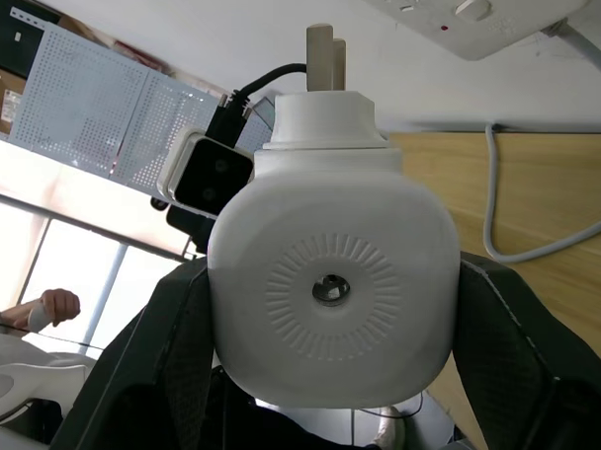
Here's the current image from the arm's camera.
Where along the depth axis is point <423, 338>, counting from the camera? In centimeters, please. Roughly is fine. About 9 cm.
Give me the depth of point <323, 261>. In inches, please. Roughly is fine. It's roughly 3 in from the lens.
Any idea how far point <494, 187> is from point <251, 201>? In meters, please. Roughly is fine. About 0.41 m apart.
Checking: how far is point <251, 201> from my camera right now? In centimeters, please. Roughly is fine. I'd estimate 8 cm.
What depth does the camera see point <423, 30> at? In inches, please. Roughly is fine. Close to 9 in.
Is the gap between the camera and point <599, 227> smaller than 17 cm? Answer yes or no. no
